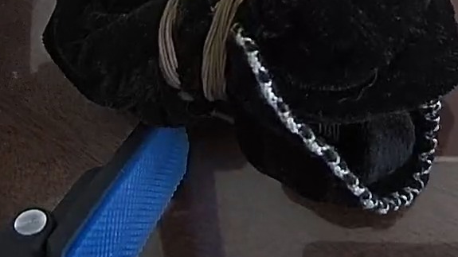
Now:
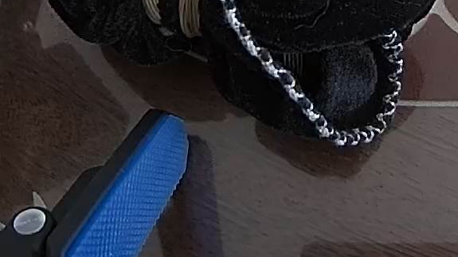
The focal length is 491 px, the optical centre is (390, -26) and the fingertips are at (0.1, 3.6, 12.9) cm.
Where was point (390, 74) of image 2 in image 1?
[427, 132]
